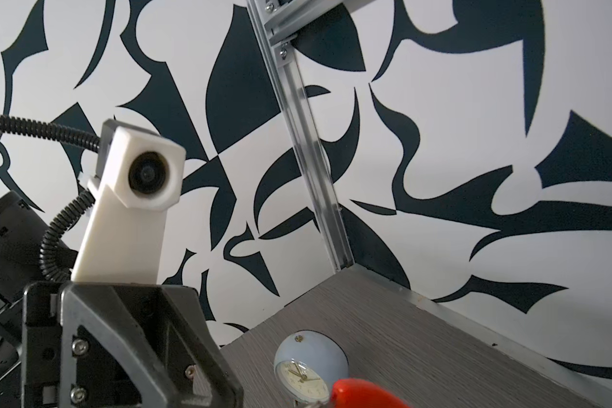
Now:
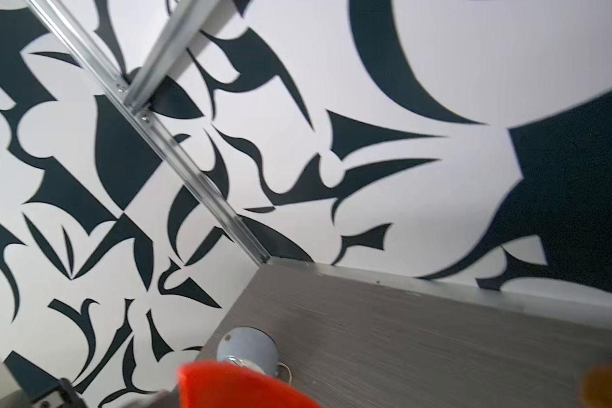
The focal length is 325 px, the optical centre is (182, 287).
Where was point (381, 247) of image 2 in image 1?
[524, 309]
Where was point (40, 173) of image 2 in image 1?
[146, 77]
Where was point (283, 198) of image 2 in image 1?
[415, 206]
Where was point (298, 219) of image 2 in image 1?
[420, 236]
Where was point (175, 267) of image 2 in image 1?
[249, 236]
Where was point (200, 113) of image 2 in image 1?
[360, 66]
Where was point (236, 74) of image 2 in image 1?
[451, 24]
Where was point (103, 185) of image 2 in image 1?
[206, 117]
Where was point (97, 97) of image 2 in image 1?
[236, 8]
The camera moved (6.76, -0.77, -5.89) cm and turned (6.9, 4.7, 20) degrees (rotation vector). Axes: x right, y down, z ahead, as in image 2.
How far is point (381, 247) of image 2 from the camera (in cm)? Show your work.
Match in image 1: (524, 309)
Lens distortion: small
With the camera's turn undone = (524, 309) rotated by (-6.9, -4.7, -20) degrees = (465, 240)
Shift in x = 465 − 381 = 84 px
Pixels from centre = 465 − 182 = 283 px
Depth = (focal length × move right − pixels from centre × move ahead) ÷ shift = (325 × 6.76 − 283 × (-5.89)) ÷ 84 = (2197 − (-1666.87)) ÷ 84 = 3863.87 ÷ 84 = 46.0 cm
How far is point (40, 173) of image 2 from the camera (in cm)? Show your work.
Match in image 1: (146, 77)
Lens distortion: small, but non-square pixels can throw off triangulation
Depth by eye ≈ 58.8 cm
